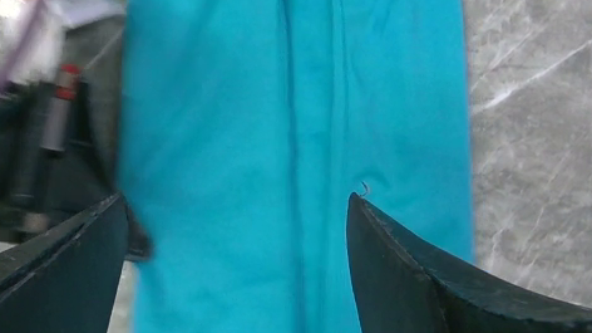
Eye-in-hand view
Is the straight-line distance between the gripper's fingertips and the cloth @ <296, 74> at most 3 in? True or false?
false
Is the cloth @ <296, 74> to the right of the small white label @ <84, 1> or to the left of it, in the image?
right
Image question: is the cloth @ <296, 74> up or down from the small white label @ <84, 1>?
down
